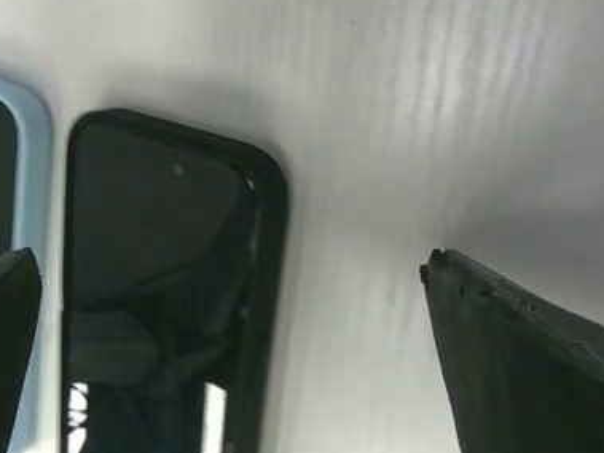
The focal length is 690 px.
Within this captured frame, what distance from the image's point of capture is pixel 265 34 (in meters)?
0.170

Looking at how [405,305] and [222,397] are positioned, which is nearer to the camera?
[405,305]

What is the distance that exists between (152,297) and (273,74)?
0.074m

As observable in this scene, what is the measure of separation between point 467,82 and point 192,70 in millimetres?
76

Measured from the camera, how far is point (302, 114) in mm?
170

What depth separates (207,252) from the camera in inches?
7.21

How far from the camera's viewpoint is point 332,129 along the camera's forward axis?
16.7cm

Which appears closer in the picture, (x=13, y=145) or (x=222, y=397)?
(x=222, y=397)

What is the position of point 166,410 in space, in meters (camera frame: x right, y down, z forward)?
(-0.041, 0.055, 0.206)

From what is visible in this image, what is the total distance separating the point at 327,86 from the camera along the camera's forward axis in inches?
6.48

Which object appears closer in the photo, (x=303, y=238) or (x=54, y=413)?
(x=303, y=238)

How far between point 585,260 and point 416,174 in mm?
39

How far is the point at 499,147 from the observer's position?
148 mm

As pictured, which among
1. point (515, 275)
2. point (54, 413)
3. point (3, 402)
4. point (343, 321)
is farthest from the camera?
point (54, 413)

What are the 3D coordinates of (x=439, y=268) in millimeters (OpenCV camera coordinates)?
(28, 8, 144)

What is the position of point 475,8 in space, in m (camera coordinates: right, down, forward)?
(0.036, -0.045, 0.143)

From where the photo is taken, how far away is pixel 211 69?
0.181m

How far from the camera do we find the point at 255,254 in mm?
176

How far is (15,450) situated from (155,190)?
5.57 inches

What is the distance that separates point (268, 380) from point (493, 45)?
0.107 m

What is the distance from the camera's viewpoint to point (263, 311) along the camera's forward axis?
0.598ft

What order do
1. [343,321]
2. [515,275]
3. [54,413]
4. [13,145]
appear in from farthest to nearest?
[54,413] > [13,145] > [343,321] > [515,275]
